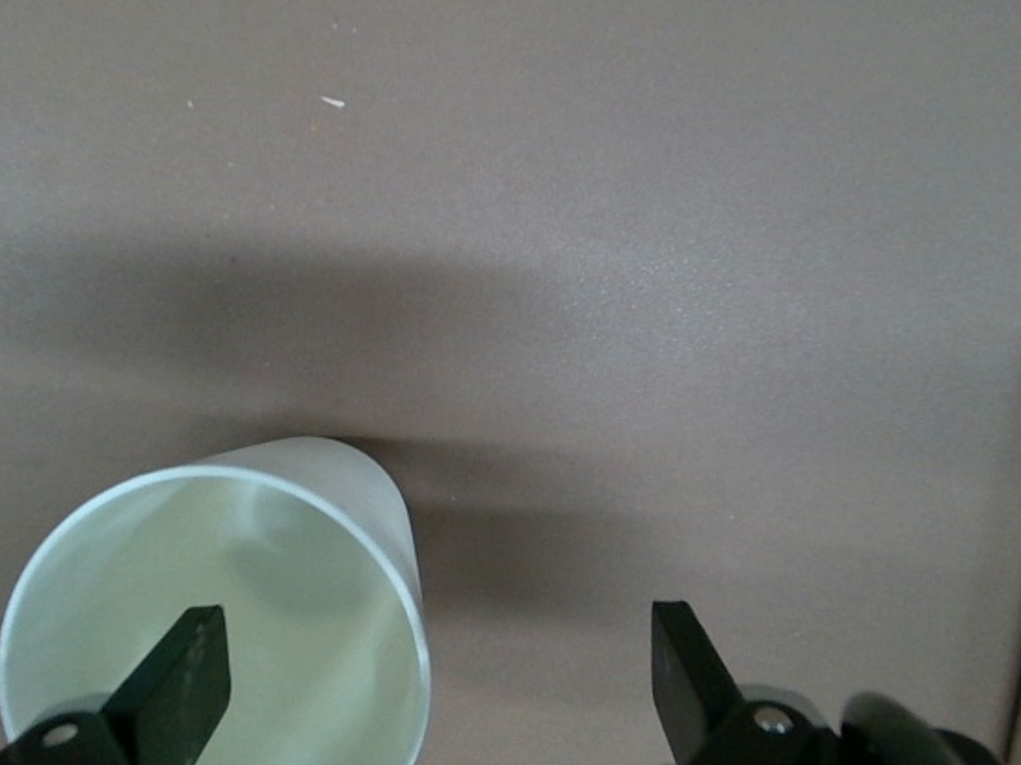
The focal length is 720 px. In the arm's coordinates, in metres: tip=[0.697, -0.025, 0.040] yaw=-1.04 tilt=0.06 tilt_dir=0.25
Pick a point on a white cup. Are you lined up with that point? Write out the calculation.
White cup: pixel (289, 533)
Where the gripper would land: (438, 613)
Error right in the image ≈ -0.044 m
Error up in the image ≈ 0.006 m
Image right, in the arm's axes = (cos(yaw), sin(yaw)) = (cos(-1.04), sin(-1.04)) = (0.506, -0.862)
Image up, in the arm's axes = (-sin(yaw), cos(yaw)) = (0.862, 0.506)
Move = error right * image right + error up * image up = -0.044 * (0.506, -0.862) + 0.006 * (0.862, 0.506) = (-0.017, 0.041) m
New position = tip + move = (0.697, -0.025) + (-0.017, 0.041) = (0.680, 0.016) m
Distance to move = sqrt((-0.017)^2 + 0.041^2) = 0.044 m
Lined up (within 0.02 m)? 0.044 >= 0.02, so no
